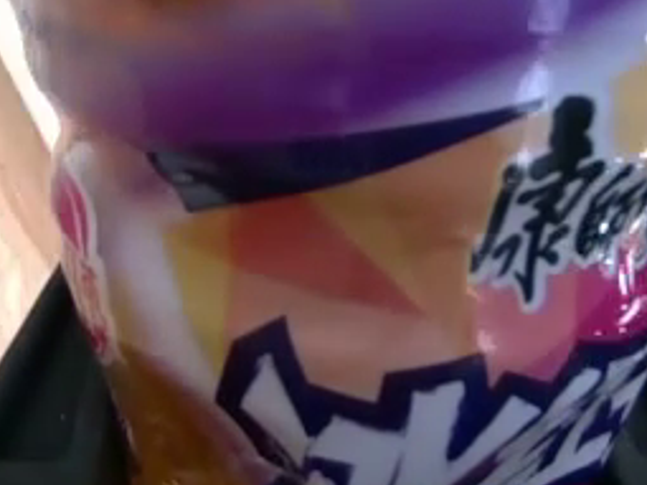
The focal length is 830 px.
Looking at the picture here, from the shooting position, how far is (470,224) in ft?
0.20

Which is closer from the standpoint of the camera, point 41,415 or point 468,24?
point 468,24

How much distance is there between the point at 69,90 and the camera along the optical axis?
0.06 m

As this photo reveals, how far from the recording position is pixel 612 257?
69mm

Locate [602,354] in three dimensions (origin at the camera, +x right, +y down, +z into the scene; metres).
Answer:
(0.024, 0.010, 0.073)

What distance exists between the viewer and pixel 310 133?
0.190 feet

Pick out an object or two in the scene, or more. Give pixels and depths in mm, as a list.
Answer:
- bottle (392, 295): 64 mm

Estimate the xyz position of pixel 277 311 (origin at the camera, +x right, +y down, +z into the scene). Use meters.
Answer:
(-0.004, 0.005, 0.065)

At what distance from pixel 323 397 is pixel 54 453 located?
0.098 ft

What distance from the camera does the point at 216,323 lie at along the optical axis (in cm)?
6.7

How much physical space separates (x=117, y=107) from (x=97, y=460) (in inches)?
1.42

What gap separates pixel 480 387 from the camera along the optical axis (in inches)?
2.70

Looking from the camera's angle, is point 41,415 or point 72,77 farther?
point 41,415

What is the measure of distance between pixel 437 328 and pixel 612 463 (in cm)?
2.9

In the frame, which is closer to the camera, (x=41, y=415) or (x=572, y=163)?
(x=572, y=163)

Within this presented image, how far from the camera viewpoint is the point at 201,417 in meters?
0.07

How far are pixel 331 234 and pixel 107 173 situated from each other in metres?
0.02

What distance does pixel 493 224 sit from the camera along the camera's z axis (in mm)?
63
